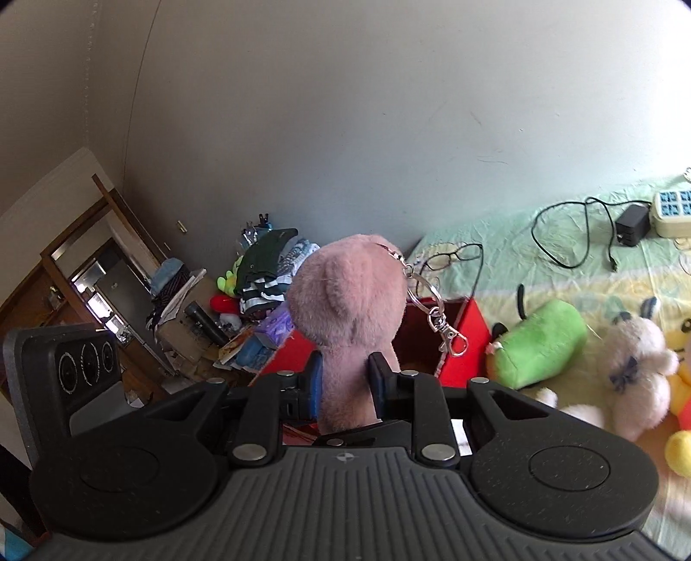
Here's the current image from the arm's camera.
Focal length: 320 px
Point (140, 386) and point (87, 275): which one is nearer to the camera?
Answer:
point (140, 386)
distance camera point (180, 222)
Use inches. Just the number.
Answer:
68.1
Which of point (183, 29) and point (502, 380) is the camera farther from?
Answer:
point (183, 29)
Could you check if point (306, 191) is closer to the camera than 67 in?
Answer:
yes
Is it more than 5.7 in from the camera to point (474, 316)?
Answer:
yes
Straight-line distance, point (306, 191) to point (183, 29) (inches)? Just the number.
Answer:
28.7
